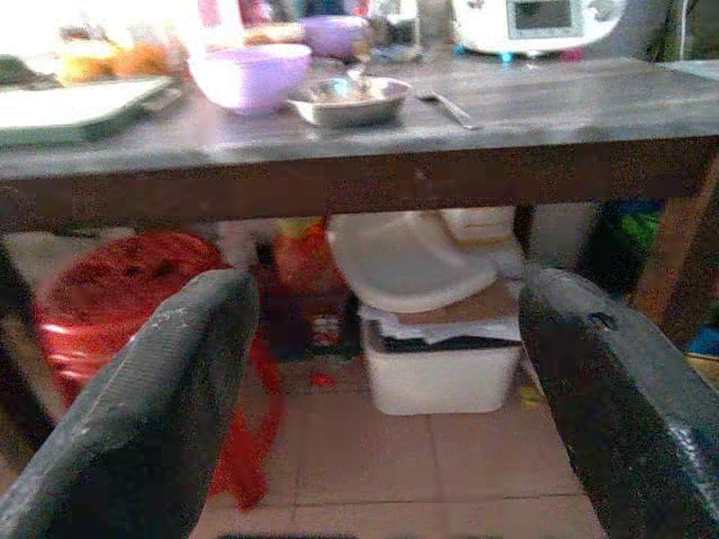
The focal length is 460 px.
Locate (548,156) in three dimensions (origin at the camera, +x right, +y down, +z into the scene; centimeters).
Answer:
(18.3, -11.0, 44.9)

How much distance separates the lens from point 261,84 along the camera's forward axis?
1.621 feet

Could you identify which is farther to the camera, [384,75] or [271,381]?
[271,381]

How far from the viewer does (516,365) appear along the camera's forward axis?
0.923 m

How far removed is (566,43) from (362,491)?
34.85 inches

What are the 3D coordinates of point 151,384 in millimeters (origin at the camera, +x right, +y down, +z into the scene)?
(-29, 16, 60)

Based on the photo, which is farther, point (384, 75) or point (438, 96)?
point (384, 75)

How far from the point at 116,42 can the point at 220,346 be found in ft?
3.364

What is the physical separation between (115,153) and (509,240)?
81.9 centimetres

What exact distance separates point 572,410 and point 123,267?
788mm

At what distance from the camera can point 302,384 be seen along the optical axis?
110.7 cm

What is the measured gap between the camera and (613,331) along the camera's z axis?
0.071m

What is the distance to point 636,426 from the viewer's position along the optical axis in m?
0.062

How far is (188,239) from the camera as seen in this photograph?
0.785 meters

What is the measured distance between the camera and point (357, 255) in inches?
40.23

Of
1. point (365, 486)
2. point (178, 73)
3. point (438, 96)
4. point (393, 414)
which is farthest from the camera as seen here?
point (393, 414)

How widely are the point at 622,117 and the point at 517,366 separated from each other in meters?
0.676

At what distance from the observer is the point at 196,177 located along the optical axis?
0.448 meters

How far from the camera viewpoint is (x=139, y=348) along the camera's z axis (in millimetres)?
65

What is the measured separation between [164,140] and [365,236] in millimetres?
666

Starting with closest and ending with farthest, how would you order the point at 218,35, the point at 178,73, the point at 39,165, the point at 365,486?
the point at 39,165
the point at 218,35
the point at 178,73
the point at 365,486

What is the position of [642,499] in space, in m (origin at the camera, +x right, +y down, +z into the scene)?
(0.038, 0.032, 0.062)

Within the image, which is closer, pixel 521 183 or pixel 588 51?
pixel 521 183
